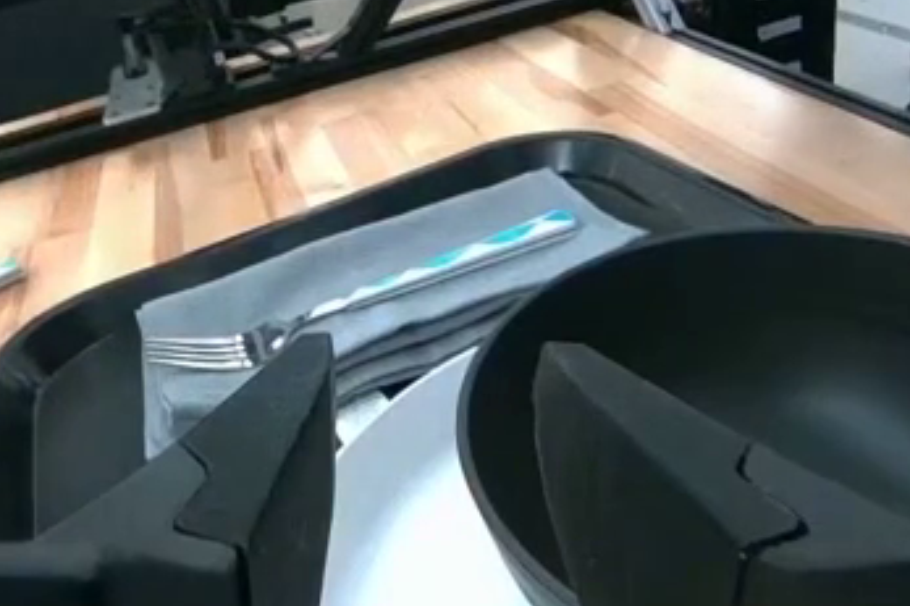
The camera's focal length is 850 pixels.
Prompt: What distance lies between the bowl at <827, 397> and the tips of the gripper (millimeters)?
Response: 189

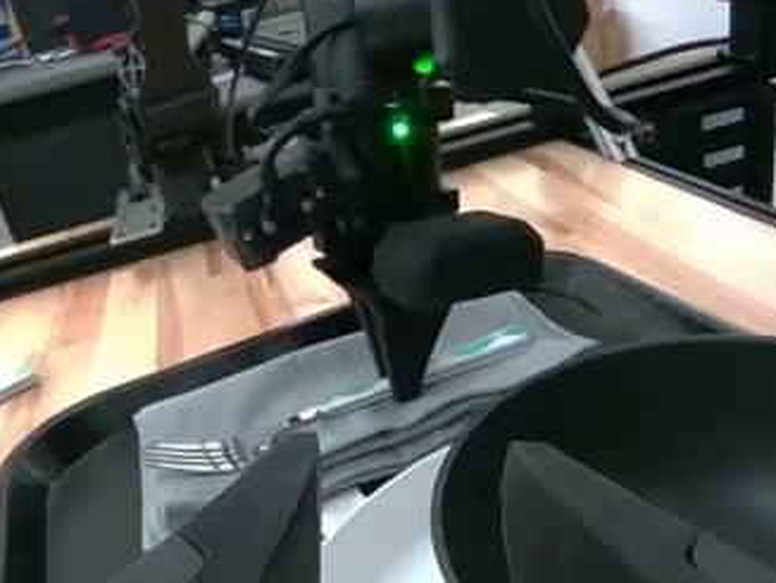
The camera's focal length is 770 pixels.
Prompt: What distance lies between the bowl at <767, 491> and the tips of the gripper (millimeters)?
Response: 189

